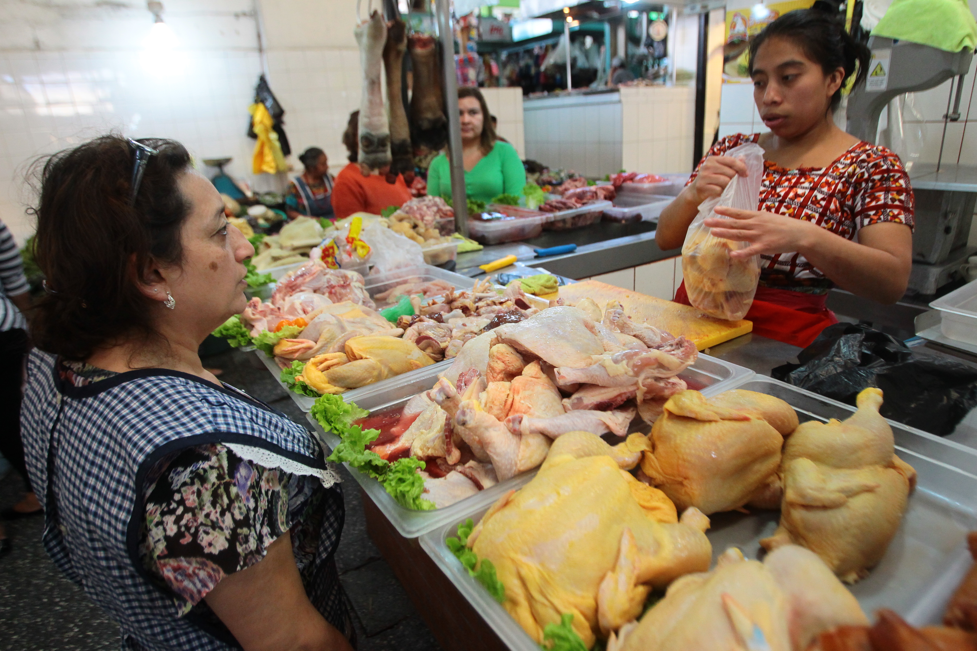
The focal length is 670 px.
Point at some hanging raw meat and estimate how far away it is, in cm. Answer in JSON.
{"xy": [397, 103], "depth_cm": 209.5}
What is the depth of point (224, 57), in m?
4.024
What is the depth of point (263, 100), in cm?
406.5
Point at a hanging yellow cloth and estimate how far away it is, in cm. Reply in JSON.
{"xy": [266, 142], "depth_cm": 411.7}
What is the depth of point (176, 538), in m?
0.797
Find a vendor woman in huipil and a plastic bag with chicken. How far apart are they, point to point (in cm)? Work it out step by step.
Vendor woman in huipil: at (808, 179), depth: about 135.7 cm
Plastic bag with chicken: at (713, 252), depth: about 123.6 cm
Difference in the image plane: about 28.5 cm
Depth difference = 135.7 - 123.6 = 12.1 cm
Distance = sqrt(difference in the image plane^2 + depth difference^2) = sqrt(28.5^2 + 12.1^2) = 31.0 cm
